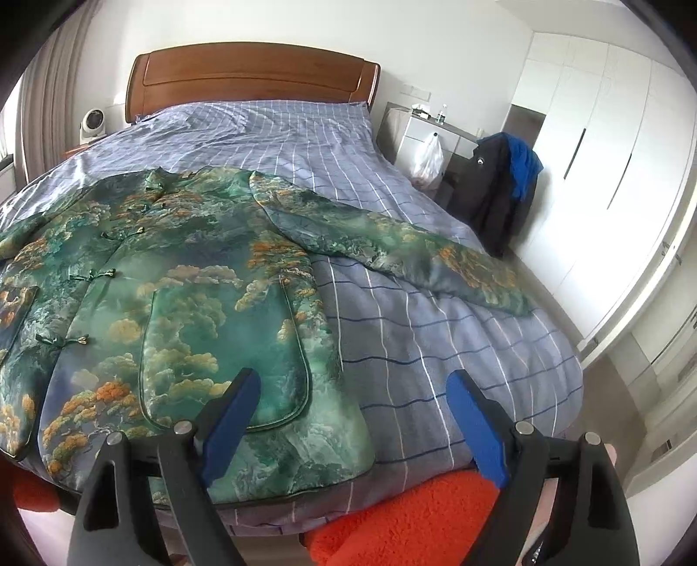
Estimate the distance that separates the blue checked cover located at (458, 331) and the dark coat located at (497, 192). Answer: approximately 174.4 cm
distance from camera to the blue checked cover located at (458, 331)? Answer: approximately 32.3 cm
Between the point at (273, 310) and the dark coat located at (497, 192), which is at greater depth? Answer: the dark coat located at (497, 192)
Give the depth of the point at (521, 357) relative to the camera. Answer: approximately 30.0 cm
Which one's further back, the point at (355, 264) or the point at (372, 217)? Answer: the point at (372, 217)
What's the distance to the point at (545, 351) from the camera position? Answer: approximately 32.0 cm
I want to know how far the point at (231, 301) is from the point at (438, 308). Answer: approximately 25.7 cm
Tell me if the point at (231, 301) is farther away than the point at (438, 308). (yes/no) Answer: no
